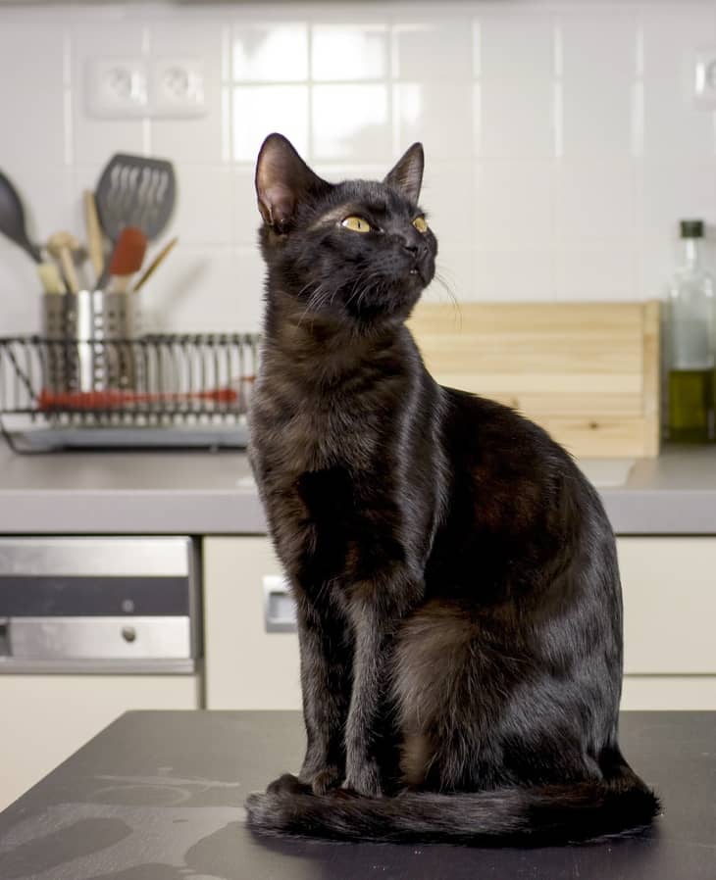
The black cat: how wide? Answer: Around 0.23 m
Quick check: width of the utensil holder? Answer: Around 0.12 m
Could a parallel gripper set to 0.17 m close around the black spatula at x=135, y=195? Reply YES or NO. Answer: YES
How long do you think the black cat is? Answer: Around 0.54 m
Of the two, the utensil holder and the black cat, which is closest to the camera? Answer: The black cat
